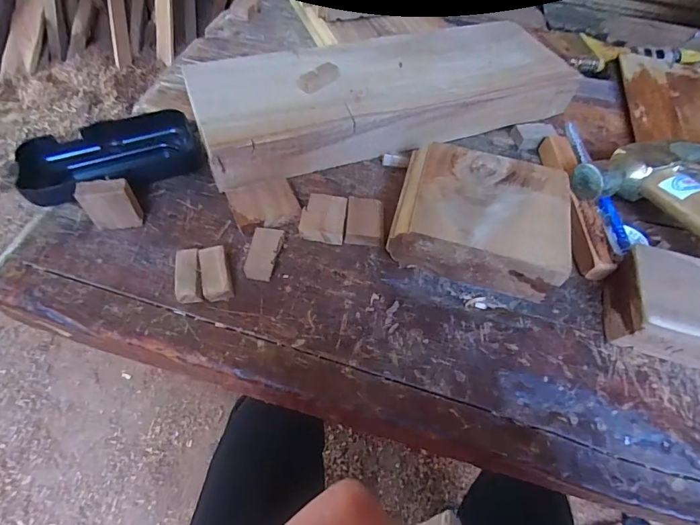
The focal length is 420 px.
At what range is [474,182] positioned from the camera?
0.270 meters

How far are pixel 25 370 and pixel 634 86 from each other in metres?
1.387

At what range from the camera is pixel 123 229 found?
27.2cm

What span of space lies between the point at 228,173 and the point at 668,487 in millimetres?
318

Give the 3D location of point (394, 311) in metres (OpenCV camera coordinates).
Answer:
(0.027, 0.030, 0.253)

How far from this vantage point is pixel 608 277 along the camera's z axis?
0.903 feet

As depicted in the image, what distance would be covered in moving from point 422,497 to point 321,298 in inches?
36.89

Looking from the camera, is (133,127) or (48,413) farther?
(48,413)

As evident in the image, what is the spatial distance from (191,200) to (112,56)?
7.268 feet

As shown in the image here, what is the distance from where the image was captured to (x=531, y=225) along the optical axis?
254mm

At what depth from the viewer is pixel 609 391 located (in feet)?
0.780

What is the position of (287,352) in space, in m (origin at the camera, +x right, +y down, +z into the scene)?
(-0.035, 0.051, 0.235)

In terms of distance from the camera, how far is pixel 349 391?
0.226 meters

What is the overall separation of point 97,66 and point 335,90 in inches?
85.29

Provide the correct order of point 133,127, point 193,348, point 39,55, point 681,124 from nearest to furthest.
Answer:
point 193,348 < point 133,127 < point 681,124 < point 39,55

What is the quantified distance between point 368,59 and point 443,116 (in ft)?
0.268

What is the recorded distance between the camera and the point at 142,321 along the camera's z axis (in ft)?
0.781

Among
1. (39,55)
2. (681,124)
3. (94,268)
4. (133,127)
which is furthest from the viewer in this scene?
(39,55)

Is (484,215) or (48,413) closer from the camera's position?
(484,215)

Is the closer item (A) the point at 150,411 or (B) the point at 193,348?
(B) the point at 193,348

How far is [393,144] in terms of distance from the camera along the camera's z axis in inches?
12.87

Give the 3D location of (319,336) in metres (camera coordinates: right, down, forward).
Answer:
(-0.018, 0.043, 0.241)

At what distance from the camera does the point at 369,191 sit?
1.017 ft
